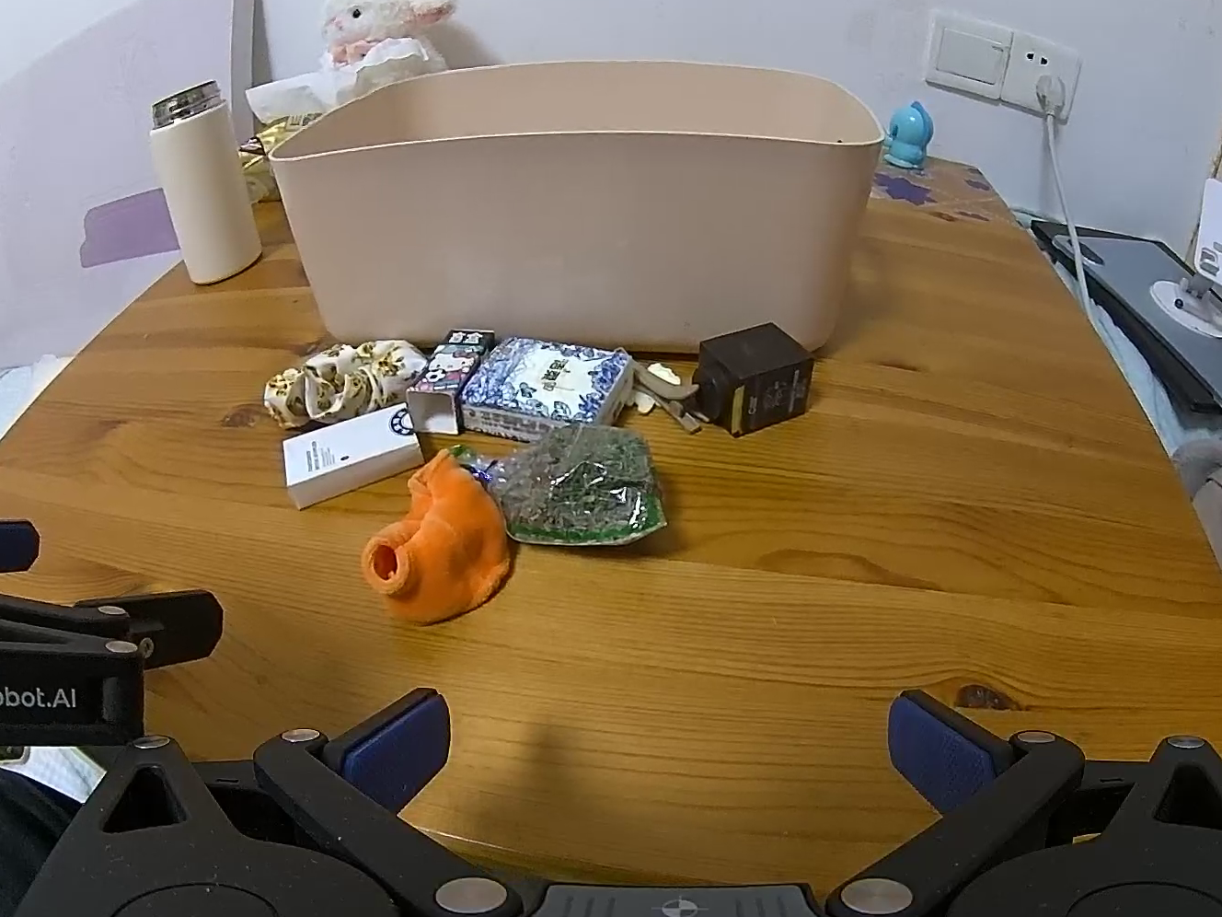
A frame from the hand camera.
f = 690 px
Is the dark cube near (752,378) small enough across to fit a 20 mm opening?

No

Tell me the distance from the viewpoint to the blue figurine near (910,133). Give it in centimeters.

Somewhere near 57.1 cm.

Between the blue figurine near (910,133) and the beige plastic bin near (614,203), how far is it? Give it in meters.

Around 0.484 m.

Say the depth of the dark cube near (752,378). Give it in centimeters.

It's 27.5 cm away.

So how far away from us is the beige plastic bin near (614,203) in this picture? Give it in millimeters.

Approximately 259 mm.

